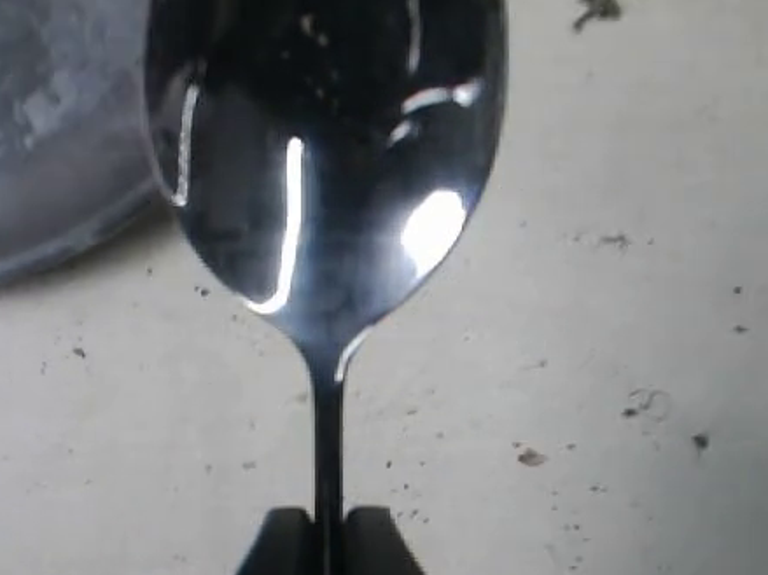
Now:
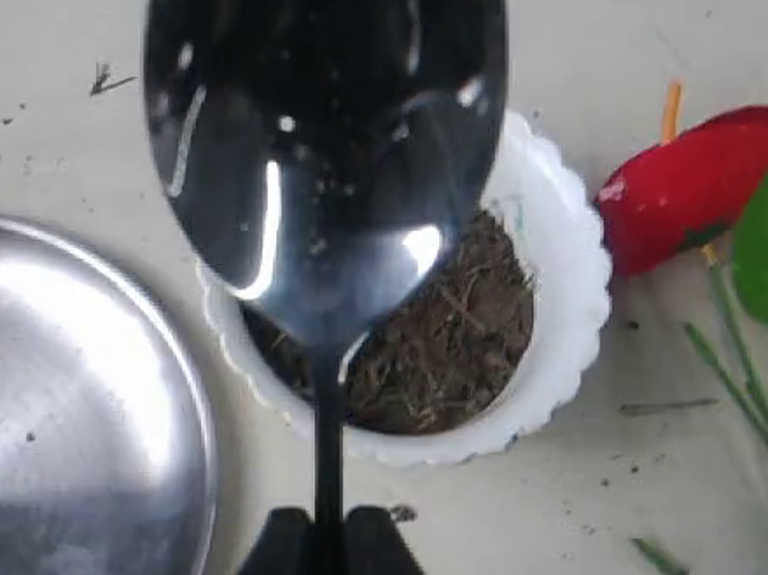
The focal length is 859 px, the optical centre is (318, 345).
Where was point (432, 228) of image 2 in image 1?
moved
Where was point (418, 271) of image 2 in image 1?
moved
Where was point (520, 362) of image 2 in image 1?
out of view
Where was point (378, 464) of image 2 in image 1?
out of view
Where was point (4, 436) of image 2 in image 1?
out of view
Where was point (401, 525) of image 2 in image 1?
[593, 22]
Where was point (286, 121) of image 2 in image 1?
moved
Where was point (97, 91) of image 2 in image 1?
out of view
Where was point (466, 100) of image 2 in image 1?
moved
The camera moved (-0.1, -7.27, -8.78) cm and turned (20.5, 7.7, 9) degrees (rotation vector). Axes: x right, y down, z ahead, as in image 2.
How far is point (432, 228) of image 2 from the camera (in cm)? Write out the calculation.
Same point in image 1: it moved, so can't triangulate
Estimated depth: about 10.3 cm
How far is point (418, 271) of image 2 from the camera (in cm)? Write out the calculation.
Same point in image 1: it moved, so can't triangulate
Estimated depth: about 10.5 cm
